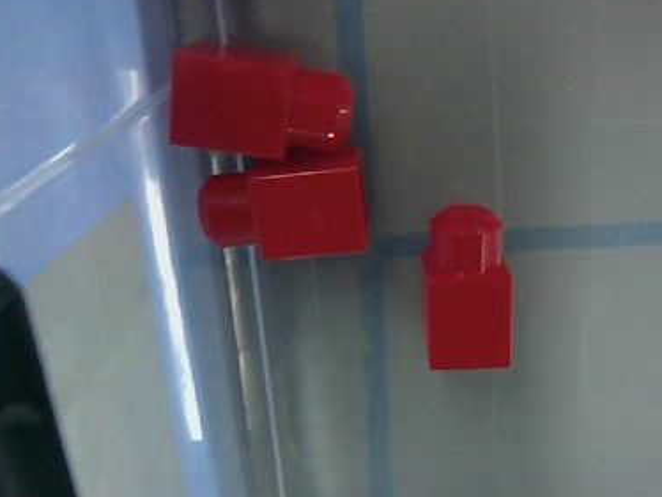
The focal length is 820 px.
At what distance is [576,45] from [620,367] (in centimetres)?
13.6

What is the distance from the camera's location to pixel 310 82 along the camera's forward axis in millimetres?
272

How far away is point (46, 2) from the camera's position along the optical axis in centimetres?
20.4

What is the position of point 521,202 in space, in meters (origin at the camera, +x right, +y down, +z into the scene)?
(0.074, -0.018, 0.314)

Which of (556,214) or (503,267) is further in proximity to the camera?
(556,214)

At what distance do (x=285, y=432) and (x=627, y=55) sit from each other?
204 mm

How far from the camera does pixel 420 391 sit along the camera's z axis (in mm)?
343

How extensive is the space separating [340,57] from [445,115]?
0.144ft

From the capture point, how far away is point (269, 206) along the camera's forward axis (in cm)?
27.7

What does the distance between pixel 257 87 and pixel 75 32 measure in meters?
0.062

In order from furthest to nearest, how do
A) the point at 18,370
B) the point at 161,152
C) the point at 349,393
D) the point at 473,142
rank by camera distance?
the point at 349,393 → the point at 473,142 → the point at 161,152 → the point at 18,370

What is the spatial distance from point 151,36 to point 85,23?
0.161 ft

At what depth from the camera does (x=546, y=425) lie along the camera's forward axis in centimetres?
34.7

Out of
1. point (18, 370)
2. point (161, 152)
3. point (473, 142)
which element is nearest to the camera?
point (18, 370)

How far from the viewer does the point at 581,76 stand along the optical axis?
0.972ft

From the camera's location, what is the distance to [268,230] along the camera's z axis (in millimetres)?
280

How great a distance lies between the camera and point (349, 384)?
342 mm

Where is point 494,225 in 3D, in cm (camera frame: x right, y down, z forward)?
(5.8, -0.8, 28.7)

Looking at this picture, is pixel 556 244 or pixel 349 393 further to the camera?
pixel 349 393

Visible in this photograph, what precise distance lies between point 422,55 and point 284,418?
0.523 feet

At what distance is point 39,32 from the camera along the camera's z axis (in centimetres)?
19.9

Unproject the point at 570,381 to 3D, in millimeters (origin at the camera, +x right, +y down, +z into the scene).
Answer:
(101, 56, 340)
